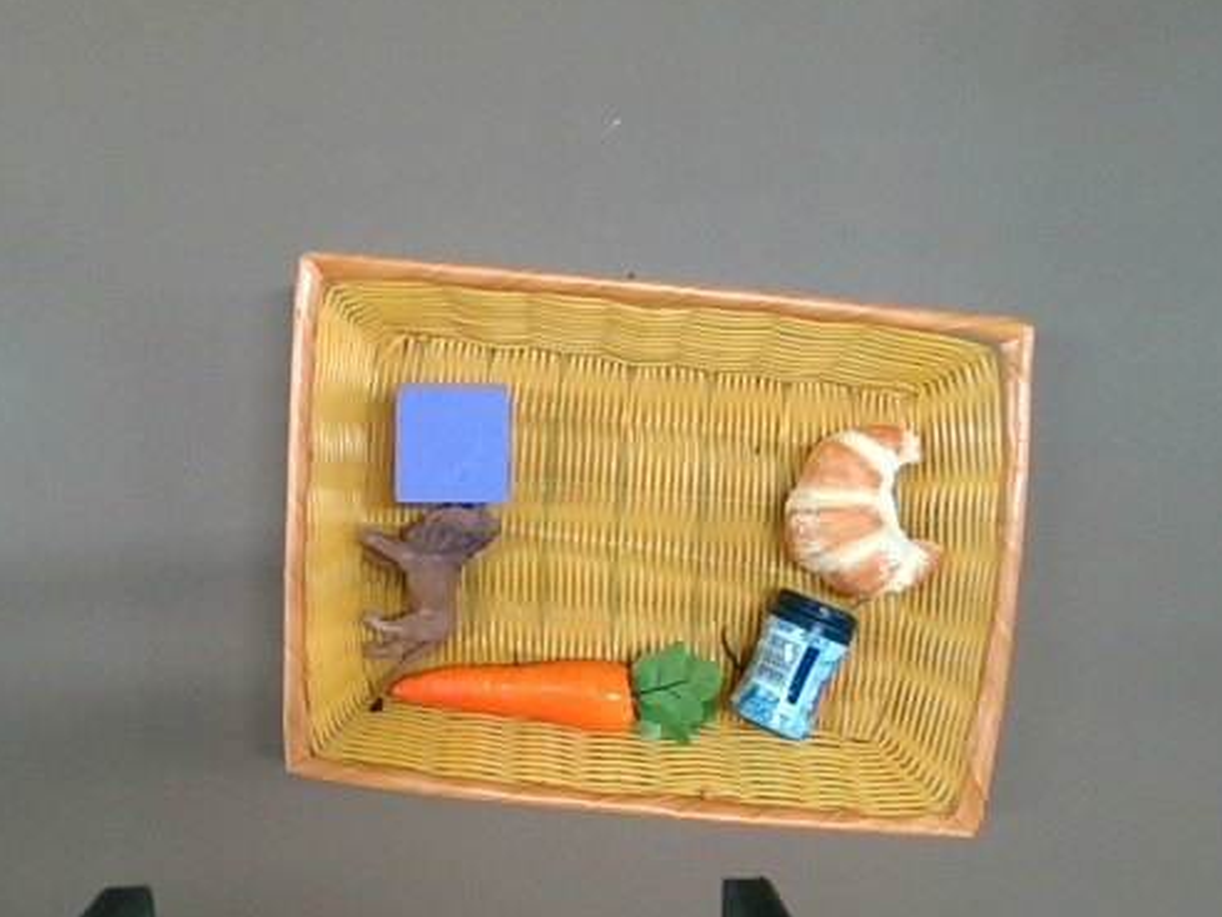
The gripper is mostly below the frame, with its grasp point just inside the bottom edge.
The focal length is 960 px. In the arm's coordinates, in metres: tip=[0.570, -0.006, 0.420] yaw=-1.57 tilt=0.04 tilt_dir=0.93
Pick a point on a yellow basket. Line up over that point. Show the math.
Yellow basket: at (669, 403)
Where the gripper would land: (503, 579)
Offset right in the picture: about 0.099 m
Offset up in the picture: about 0.103 m
Picture right, in the arm's axes = (cos(yaw), sin(yaw)) = (cos(-1.57), sin(-1.57)) = (0.001, -1.000)
Picture up, in the arm's axes = (-sin(yaw), cos(yaw)) = (1.000, 0.001)
Move = offset right * picture right + offset up * picture up = 0.099 * (0.001, -1.000) + 0.103 * (1.000, 0.001) = (0.103, -0.099) m
Goal = tip + move = (0.570, -0.006) + (0.103, -0.099) = (0.673, -0.105) m
Distance to move = sqrt(0.103^2 + (-0.099)^2) = 0.143 m
Lined up before moving (within 0.02 m)? 0.143 >= 0.02, so no
